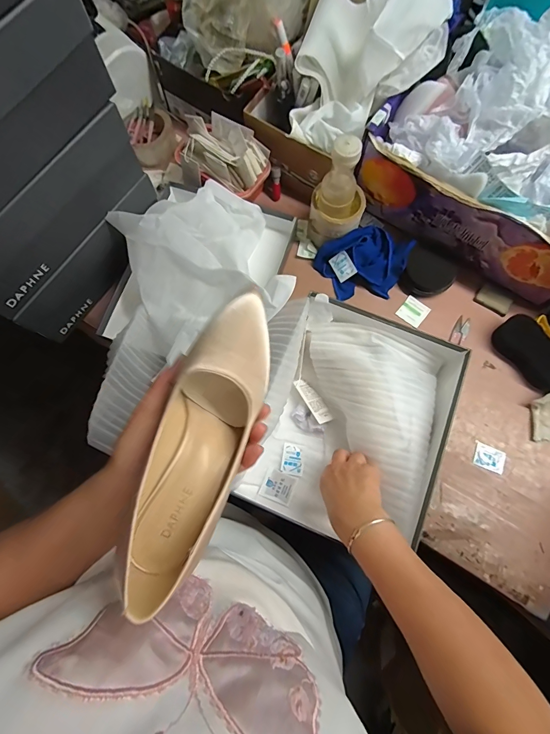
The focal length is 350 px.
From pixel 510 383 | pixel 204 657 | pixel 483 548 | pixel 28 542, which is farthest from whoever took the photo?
pixel 510 383

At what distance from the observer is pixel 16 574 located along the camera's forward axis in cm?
27.8

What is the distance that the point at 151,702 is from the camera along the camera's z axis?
20.7 centimetres

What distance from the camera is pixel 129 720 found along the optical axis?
19.4 cm

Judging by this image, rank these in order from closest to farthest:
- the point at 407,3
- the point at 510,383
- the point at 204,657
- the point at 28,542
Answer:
the point at 204,657 → the point at 28,542 → the point at 407,3 → the point at 510,383

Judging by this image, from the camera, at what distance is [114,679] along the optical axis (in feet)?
0.688

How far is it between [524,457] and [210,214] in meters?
0.617

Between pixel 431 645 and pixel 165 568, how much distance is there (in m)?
0.251

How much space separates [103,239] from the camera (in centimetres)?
53.9

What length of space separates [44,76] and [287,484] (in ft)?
1.873

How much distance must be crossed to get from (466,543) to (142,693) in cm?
47.1

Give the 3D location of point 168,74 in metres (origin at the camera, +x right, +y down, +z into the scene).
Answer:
(-0.196, -0.538, 0.636)

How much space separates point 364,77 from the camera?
0.491 m

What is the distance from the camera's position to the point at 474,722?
0.892 ft

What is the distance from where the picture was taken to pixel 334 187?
531mm

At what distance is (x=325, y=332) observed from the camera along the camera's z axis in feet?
1.671

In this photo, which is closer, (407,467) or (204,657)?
(204,657)

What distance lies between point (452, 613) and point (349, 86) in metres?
0.758

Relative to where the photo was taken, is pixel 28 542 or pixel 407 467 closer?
pixel 28 542

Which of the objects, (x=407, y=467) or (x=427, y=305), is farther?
(x=427, y=305)

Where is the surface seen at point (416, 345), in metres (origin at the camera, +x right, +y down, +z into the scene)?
(0.201, -0.031, 0.492)

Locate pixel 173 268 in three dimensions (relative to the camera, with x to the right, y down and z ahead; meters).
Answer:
(-0.153, -0.149, 0.522)

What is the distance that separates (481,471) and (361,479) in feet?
0.796
